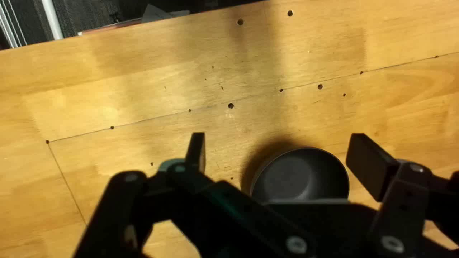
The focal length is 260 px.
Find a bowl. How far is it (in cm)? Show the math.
Position in the image: (327, 176)
Edges: (256, 176), (347, 173)
Size in the image = sqrt((347 - 256)^2 + (176 - 173)^2) = 91 px
Actual size: about 16.4 cm
Distance = focal length * actual size / size in the image = 260 * 16.4 / 91 = 46.9 cm
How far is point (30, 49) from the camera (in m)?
0.422
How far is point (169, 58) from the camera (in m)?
0.450
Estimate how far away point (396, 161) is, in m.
0.128
